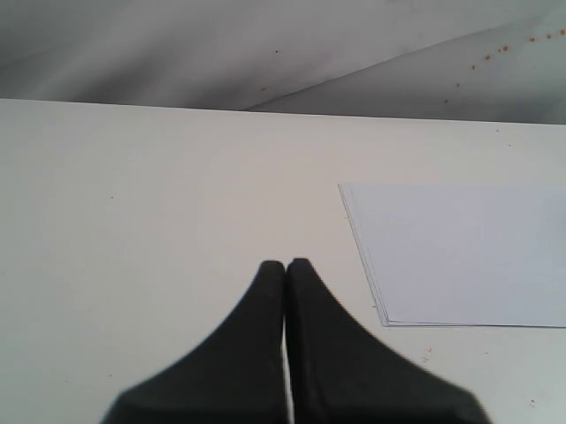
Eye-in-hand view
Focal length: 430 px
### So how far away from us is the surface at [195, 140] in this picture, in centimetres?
It's about 60.2 centimetres away.

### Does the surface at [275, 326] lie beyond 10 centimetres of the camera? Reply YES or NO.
NO

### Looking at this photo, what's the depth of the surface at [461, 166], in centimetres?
Maybe 58.0 centimetres.

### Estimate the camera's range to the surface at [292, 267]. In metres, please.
Somewhere near 0.113 metres.

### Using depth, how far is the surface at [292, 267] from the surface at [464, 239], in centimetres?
My estimate is 38.9 centimetres.

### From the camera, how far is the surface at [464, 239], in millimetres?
453 millimetres or so.

